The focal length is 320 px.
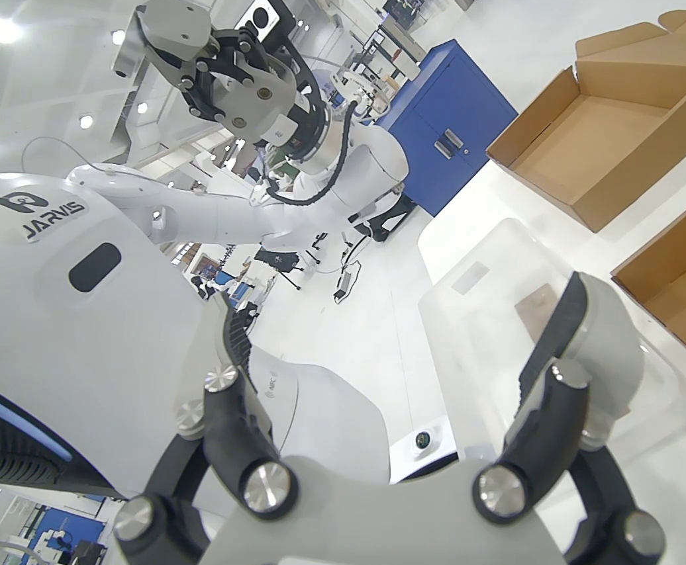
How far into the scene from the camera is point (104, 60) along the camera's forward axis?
3.98 meters

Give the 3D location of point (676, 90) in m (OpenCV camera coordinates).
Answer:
(0.454, -0.263, 0.350)

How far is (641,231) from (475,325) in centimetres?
24.9

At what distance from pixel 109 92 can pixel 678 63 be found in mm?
5920

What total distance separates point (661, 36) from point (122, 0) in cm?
529.9

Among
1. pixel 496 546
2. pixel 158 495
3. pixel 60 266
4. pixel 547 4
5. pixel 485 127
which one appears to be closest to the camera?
pixel 496 546

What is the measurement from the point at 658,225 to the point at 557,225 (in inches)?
5.32

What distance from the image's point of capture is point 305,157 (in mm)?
327

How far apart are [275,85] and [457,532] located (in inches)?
12.22

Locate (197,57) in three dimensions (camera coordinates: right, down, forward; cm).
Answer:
(-10.9, -17.0, 23.7)

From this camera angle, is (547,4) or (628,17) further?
(547,4)

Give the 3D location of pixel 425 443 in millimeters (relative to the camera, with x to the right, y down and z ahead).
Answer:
(248, 469, 907)

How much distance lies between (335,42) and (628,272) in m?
6.71

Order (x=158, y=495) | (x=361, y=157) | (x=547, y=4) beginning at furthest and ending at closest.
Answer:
1. (x=547, y=4)
2. (x=361, y=157)
3. (x=158, y=495)

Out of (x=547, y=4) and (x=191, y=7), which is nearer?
(x=191, y=7)

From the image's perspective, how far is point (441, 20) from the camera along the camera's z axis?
4644 mm

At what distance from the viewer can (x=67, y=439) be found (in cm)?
27.3

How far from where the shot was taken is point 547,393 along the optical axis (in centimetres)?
6.8

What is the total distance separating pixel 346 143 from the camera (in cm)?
32.7

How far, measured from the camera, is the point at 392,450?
3.229ft

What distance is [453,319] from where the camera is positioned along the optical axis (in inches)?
20.87

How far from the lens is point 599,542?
57mm

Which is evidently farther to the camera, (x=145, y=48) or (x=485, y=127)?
(x=485, y=127)
